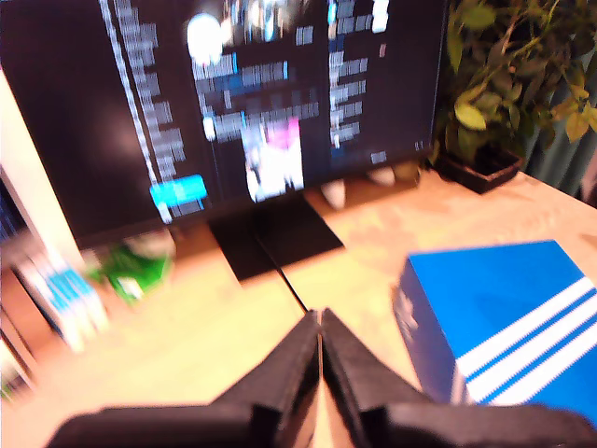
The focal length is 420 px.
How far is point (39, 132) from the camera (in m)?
0.42
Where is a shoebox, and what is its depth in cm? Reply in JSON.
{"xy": [498, 319], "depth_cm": 44.0}
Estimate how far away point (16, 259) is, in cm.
57.6
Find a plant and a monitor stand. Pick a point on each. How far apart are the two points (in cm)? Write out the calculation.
Plant: pixel (513, 49), depth: about 69.1 cm
Monitor stand: pixel (283, 232), depth: about 70.9 cm
Gap across the image: about 48.1 cm
Depth gap = 70.9 - 69.1 = 1.8 cm
Total distance = sqrt(gap across the image^2 + depth gap^2) = sqrt(48.1^2 + 1.8^2) = 48.1 cm
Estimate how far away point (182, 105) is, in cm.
47.8
